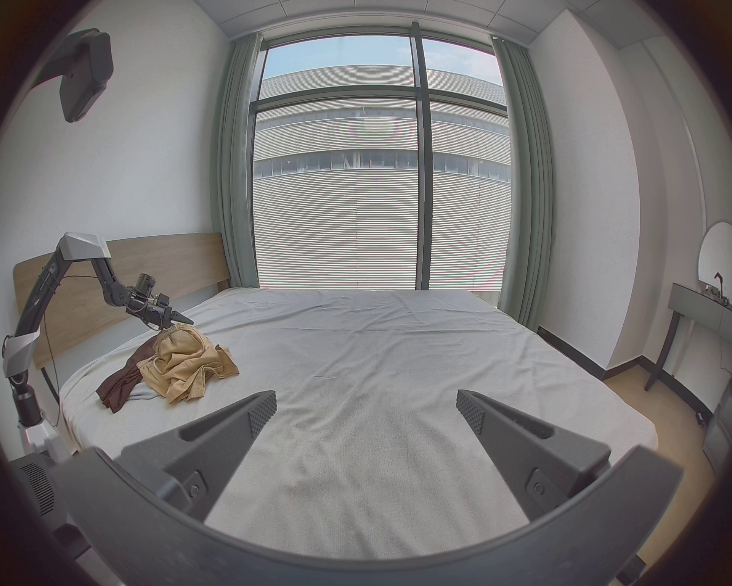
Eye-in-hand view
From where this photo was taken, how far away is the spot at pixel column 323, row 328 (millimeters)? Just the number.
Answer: 843
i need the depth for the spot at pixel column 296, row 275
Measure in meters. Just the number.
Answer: 1.60
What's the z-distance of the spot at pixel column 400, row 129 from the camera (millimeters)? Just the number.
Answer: 1304
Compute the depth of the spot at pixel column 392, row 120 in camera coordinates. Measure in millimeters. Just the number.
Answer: 1283
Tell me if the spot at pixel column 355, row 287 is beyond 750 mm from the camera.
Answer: Yes
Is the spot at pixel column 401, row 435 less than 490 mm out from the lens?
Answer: Yes
